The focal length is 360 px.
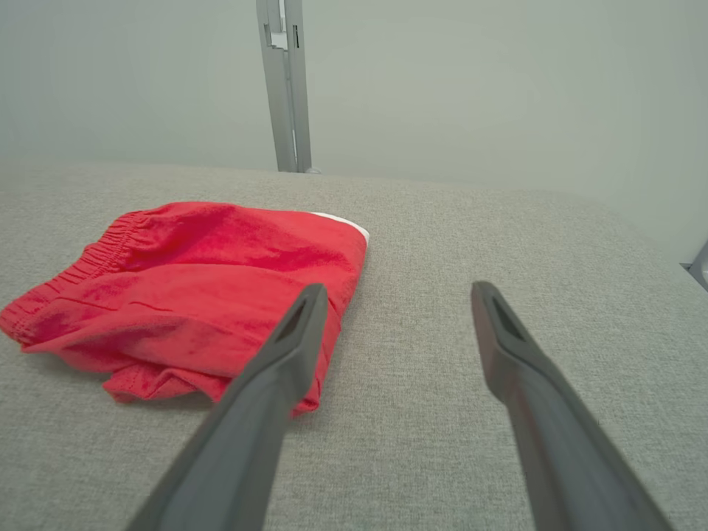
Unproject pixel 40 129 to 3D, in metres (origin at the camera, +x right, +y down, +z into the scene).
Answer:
(-0.611, -0.265, 0.726)

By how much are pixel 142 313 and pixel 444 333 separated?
0.179 metres

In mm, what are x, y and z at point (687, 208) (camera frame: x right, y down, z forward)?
(756, -130, 742)

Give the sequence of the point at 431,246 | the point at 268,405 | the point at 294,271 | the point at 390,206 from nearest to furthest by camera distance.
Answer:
the point at 268,405, the point at 294,271, the point at 431,246, the point at 390,206

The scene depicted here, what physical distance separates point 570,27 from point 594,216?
15.16 inches

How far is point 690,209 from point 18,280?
1.124 meters

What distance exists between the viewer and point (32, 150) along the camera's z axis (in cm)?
75.5

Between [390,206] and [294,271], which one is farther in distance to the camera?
[390,206]

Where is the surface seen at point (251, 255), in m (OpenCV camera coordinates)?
(-0.070, -0.007, 0.255)

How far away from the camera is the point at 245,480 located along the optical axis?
6.2cm

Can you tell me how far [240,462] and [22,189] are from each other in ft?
1.543

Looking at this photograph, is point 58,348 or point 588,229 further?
point 588,229

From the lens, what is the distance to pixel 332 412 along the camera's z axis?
203 millimetres

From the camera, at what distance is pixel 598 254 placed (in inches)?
13.14

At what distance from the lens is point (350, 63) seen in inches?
24.48

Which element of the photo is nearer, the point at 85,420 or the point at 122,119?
the point at 85,420

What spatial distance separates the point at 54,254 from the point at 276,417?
0.319m

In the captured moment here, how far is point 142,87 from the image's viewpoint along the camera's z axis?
26.26 inches

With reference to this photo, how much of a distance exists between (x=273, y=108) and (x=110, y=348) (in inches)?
22.88

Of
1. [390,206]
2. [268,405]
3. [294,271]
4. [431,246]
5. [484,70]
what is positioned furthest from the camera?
[484,70]

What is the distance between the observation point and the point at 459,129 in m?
0.675

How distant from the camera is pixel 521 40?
1.893 feet

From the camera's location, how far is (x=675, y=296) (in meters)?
0.292
